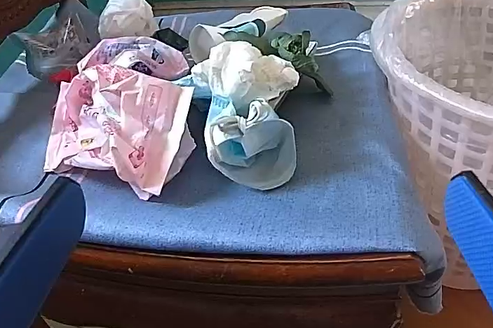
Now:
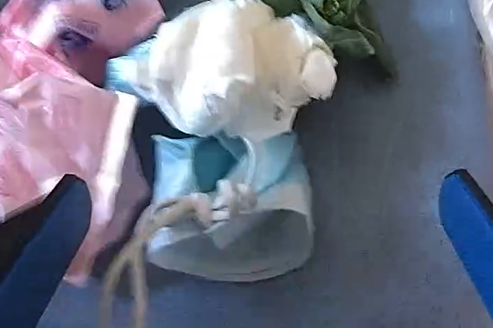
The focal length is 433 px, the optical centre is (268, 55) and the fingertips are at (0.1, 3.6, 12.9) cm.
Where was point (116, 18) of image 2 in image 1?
[163, 65]
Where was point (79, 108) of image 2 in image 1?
[161, 92]
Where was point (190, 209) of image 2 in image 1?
[234, 121]
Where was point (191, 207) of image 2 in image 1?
[235, 120]
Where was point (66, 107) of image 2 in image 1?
[152, 92]
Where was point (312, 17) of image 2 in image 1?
[282, 55]
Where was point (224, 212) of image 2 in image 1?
[252, 126]
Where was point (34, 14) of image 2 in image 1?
[111, 56]
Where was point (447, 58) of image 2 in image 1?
[363, 86]
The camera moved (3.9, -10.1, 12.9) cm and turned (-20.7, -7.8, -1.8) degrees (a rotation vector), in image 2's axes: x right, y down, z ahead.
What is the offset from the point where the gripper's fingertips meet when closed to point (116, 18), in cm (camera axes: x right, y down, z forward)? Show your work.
In image 1: (163, 65)
Lens distortion: small
Corrected for the turn = (163, 65) rotated by (20.7, 7.8, 1.8) degrees = (222, -98)
Disparity in y = -98 - 18 = -116 px
Pixels from centre = -98 - 55 = -153 px
Depth = (focal length * move down - pixels from centre * move ahead) / disparity = (433 * (-10.1) - (-153) * 12.9) / (-116) = (-4373.3 - (-1973.7)) / (-116) = -2399.6 / (-116) = 20.7 cm
Right of the camera ~ -7.6 cm
Down from the camera ~ -1.9 cm
From the fingertips = (right, down, depth) - fingertips = (-7.6, -1.9, 20.7) - (0.1, 3.6, 12.9) = (-7.7, -5.5, 7.8) cm
Would the fingertips close on that exact spot? no
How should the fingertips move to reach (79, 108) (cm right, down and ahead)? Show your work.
In image 1: (161, 92)
Lens distortion: significant, but it mostly cancels in the depth
Corrected for the turn = (161, 92) rotated by (20.7, 7.8, 1.8) degrees = (221, -69)
Disparity in y = -69 - 108 = -177 px
Pixels from centre = -69 - 55 = -124 px
Depth = (focal length * move down - pixels from centre * move ahead) / disparity = (433 * (-10.1) - (-124) * 12.9) / (-177) = (-4373.3 - (-1599.6)) / (-177) = -2773.7 / (-177) = 15.7 cm
Right of the camera ~ -7.3 cm
Down from the camera ~ 2.1 cm
From the fingertips = (right, down, depth) - fingertips = (-7.3, 2.1, 15.7) - (0.1, 3.6, 12.9) = (-7.4, -1.5, 2.8) cm
Would the fingertips close on that exact spot? no
